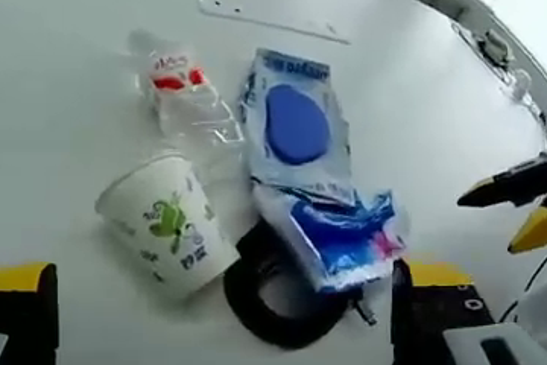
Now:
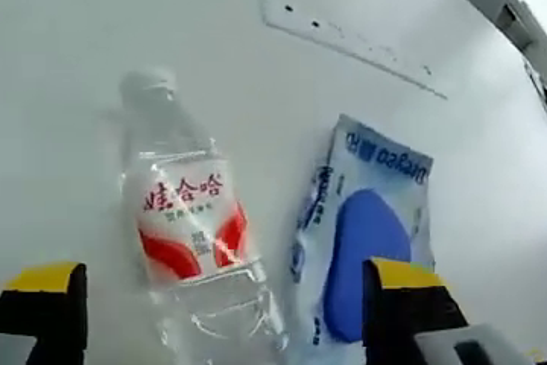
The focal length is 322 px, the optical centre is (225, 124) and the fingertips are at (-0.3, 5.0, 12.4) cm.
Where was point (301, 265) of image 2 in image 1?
[246, 115]
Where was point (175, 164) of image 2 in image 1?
[165, 53]
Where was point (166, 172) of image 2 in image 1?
[161, 55]
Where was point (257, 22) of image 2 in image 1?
[194, 12]
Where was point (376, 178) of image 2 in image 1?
[289, 79]
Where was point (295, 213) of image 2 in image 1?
[238, 99]
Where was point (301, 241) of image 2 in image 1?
[244, 105]
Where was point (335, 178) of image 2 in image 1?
[259, 79]
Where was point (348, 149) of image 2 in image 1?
[266, 66]
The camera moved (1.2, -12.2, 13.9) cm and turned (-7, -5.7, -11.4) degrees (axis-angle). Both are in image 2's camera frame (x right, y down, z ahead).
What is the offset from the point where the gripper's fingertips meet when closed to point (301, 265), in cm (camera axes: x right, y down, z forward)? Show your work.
Same point in image 1: (246, 115)
Lens distortion: large, but it mostly cancels out here
Without the rotation = (246, 115) rotated by (7, 5.7, 11.4) degrees = (284, 83)
Disparity in y = 83 - 265 = -182 px
Pixels from centre = 83 - 124 = -41 px
Depth = (focal length · move down - pixels from centre · move ahead) / disparity = (322 · (-12.2) - (-41) · 13.9) / (-182) = (-3928.4 - (-569.9)) / (-182) = -3358.5 / (-182) = 18.5 cm
Right of the camera ≈ 4.8 cm
Down from the camera ≈ 8.9 cm
From the fingertips = (right, down, depth) - fingertips = (4.8, 8.9, 18.5) - (-0.3, 5.0, 12.4) = (5.1, 3.9, 6.1) cm
Is that point where the fingertips would close? no
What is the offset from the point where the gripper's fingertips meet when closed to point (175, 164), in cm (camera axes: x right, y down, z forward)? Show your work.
Same point in image 1: (165, 53)
Lens distortion: small
Without the rotation = (165, 53) rotated by (7, 5.7, 11.4) degrees = (215, 4)
Disparity in y = 4 - 164 = -160 px
Pixels from centre = 4 - 124 = -120 px
Depth = (focal length · move down - pixels from centre · move ahead) / disparity = (322 · (-12.2) - (-120) · 13.9) / (-160) = (-3928.4 - (-1668)) / (-160) = -2260.4 / (-160) = 14.1 cm
Right of the camera = (x - centre x) · depth / focal length = (175 - 225) · 14.1 / 322 = -2.2 cm
Down from the camera = (y - centre y) · depth / focal length = (164 - 124) · 14.1 / 322 = 1.8 cm
From the fingertips = (right, down, depth) - fingertips = (-2.2, 1.8, 14.1) - (-0.3, 5.0, 12.4) = (-1.9, -3.2, 1.7) cm
Is that point where the fingertips would close? no
